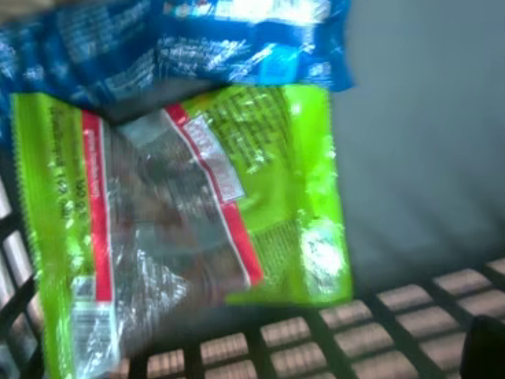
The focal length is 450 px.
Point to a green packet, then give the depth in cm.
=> 191,231, 21.9 cm
